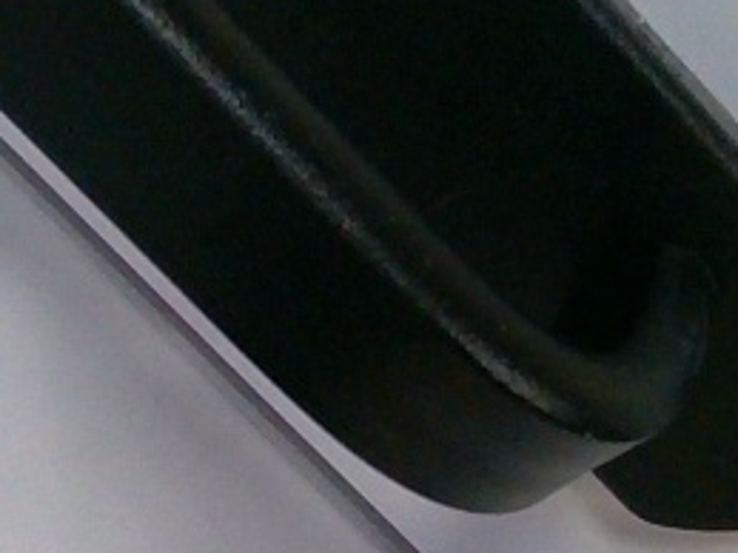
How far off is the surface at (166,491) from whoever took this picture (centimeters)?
About 12.5 centimeters
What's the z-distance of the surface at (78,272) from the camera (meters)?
About 0.113 meters
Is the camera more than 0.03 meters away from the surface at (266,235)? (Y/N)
Y
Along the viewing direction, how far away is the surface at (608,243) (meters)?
About 0.078 meters
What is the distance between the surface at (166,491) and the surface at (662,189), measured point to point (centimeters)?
About 7.1 centimeters
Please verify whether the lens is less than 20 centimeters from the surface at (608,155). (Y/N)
Y
